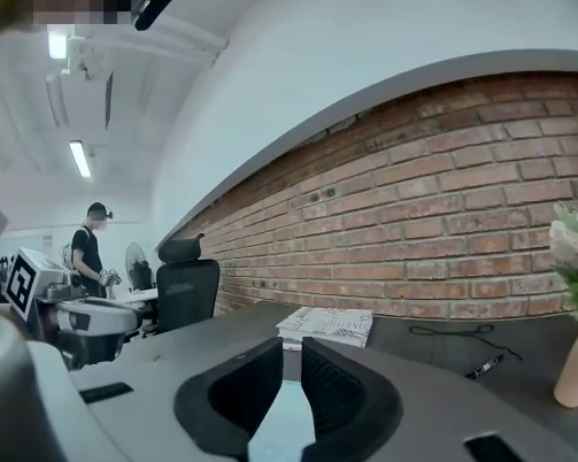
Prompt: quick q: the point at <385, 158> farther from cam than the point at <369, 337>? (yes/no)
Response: yes

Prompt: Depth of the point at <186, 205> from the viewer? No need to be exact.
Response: about 143 cm

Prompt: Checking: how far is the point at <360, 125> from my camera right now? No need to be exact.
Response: about 55 cm

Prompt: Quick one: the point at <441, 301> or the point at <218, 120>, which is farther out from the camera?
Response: the point at <218, 120>

